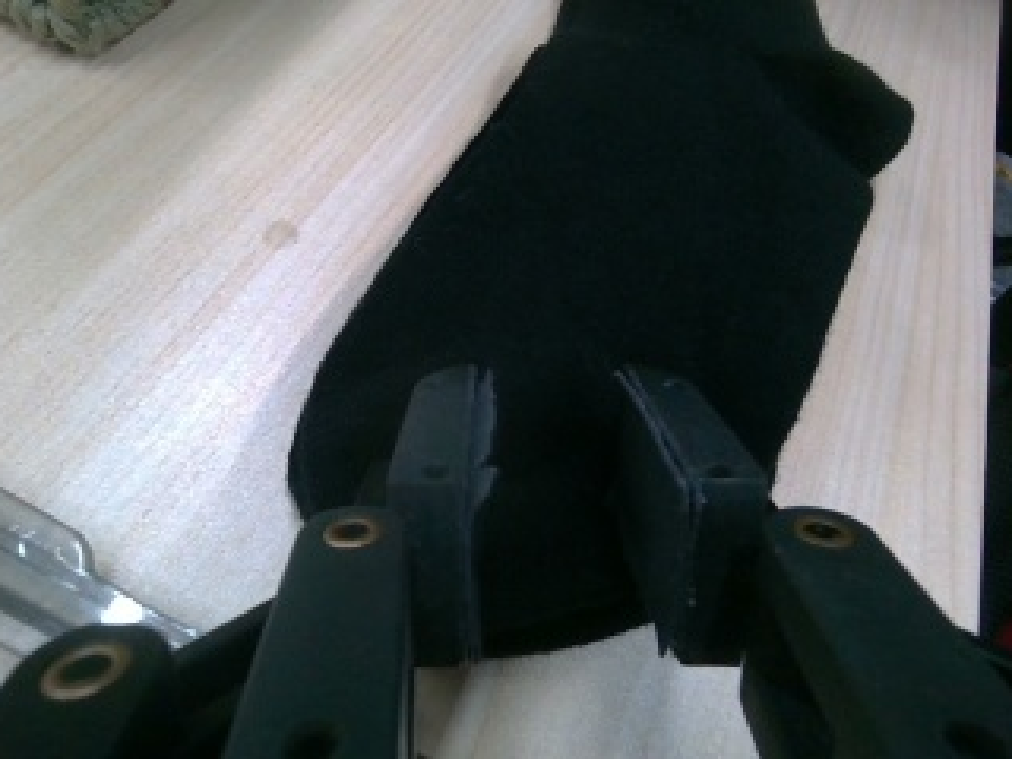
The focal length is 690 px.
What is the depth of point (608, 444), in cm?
10.0
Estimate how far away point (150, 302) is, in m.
0.114
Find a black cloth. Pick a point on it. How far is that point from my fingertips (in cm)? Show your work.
Where the fingertips would meet: at (543, 425), depth: about 11.4 cm
Black cloth: at (634, 232), depth: about 13.8 cm
Forward = object depth - fingertip depth = 13.8 - 11.4 = 2.4 cm
Right of the fingertips: about 2.0 cm
Down from the fingertips: about -3.7 cm
Total distance = sqrt(forward^2 + right^2 + down^2) = sqrt(2.4^2 + 2.0^2 + (-3.7)^2) = 4.8 cm
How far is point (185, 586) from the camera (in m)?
0.097
